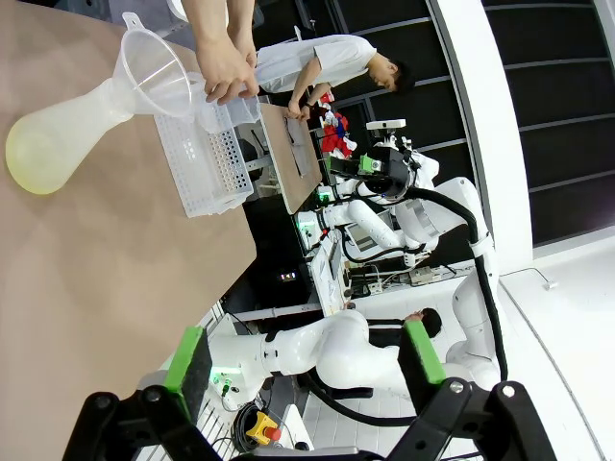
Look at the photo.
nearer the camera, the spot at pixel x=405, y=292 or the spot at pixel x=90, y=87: The spot at pixel x=90, y=87.
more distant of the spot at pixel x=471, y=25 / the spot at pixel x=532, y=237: The spot at pixel x=532, y=237.
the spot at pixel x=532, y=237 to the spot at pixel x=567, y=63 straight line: 2.53 m.
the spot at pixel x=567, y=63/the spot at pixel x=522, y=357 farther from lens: The spot at pixel x=567, y=63.
